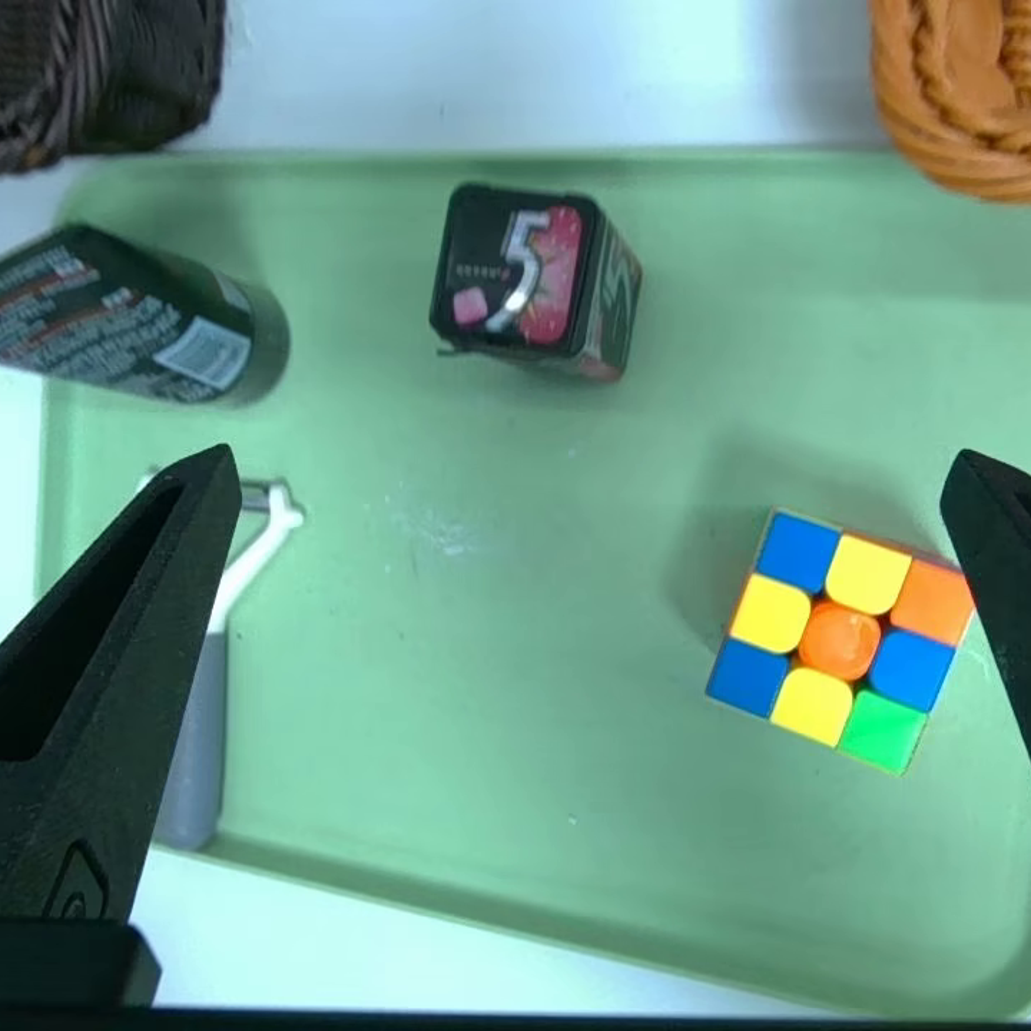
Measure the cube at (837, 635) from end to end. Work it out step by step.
Physical size ~ 5.6 cm
Opposite edges: (740, 597), (947, 678)
Size in the image = sqrt((947 - 740)**2 + (678 - 597)**2) = 222 px
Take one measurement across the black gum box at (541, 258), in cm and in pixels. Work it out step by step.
Physical size ~ 4.3 cm
Opposite edges: (522, 361), (554, 195)
Size in the image = sqrt((554 - 522)**2 + (361 - 195)**2) = 169 px
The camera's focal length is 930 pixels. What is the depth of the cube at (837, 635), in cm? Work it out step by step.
Distance from the camera = focal length * physical size / size in the image = 930 * 5.6 / 222 = 23.5 cm
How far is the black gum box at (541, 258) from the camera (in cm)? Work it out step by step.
Distance from the camera = focal length * physical size / size in the image = 930 * 4.3 / 169 = 23.7 cm
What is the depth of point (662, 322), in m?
0.309
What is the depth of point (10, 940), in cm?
5.6
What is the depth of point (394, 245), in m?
0.336
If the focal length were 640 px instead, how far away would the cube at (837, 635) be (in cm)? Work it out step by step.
Distance from the camera = focal length * physical size / size in the image = 640 * 5.6 / 222 = 16.1 cm
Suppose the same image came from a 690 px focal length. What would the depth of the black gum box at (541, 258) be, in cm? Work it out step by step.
Distance from the camera = focal length * physical size / size in the image = 690 * 4.3 / 169 = 17.6 cm
